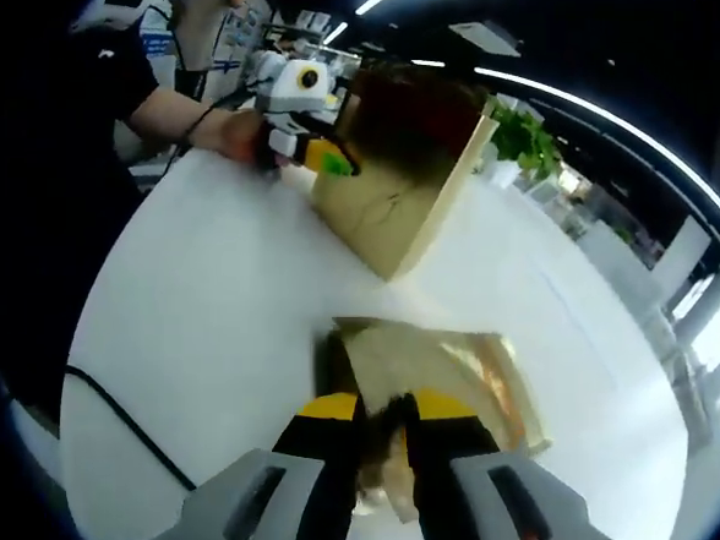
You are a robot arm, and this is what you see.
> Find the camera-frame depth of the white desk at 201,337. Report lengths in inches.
Looks like 5.2 inches.
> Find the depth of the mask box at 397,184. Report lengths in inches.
Looks like 7.3 inches.
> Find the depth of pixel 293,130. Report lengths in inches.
Looks like 8.5 inches.
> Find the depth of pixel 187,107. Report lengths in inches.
Looks like 10.5 inches.
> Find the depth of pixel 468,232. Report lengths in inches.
Looks like 15.0 inches.
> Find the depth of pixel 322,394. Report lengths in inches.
Looks like 5.3 inches.
